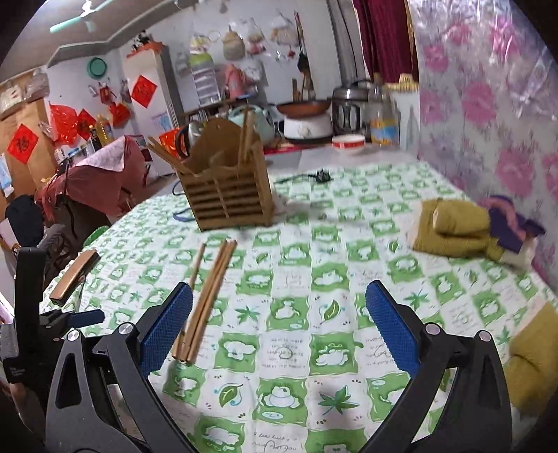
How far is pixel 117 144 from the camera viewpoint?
140.0 centimetres

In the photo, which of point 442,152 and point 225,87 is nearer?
point 442,152

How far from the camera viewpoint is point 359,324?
0.179 m

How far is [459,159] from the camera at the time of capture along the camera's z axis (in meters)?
0.407

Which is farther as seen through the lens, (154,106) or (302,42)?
(154,106)

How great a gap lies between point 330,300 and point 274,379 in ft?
0.332

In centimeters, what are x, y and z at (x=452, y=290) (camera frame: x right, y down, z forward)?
(19.3, 7.6, 17.3)

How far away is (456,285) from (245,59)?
2.582 meters

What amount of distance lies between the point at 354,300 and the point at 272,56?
8.216 ft

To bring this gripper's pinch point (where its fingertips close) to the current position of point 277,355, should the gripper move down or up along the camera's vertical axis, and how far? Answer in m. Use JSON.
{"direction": "down", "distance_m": 0.084}

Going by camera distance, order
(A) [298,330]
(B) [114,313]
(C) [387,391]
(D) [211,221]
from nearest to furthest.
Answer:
(C) [387,391]
(A) [298,330]
(B) [114,313]
(D) [211,221]

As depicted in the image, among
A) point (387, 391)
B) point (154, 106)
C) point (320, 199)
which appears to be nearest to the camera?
point (387, 391)

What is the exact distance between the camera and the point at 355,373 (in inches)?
5.41

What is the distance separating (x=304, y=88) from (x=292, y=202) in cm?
211.7

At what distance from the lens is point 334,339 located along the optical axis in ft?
0.562

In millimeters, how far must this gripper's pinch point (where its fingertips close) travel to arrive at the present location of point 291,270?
137

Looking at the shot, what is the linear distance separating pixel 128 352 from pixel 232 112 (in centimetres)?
104.7

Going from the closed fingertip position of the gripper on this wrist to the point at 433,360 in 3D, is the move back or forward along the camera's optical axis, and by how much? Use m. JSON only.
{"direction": "back", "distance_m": 0.084}

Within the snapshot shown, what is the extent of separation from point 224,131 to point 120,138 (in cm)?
185.2

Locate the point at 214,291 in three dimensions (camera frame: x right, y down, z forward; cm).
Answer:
(-8.2, 8.7, 25.2)

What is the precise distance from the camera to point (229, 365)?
0.164m

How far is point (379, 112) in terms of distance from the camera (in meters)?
0.645

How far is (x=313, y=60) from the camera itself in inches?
66.78

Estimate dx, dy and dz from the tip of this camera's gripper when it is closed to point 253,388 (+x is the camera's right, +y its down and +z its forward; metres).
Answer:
(-0.023, 0.105, 0.012)

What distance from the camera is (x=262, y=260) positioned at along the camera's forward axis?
0.293m

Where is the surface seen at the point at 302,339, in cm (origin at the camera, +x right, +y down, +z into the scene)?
(2.1, 10.9, 17.9)

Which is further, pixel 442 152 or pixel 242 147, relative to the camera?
pixel 442 152
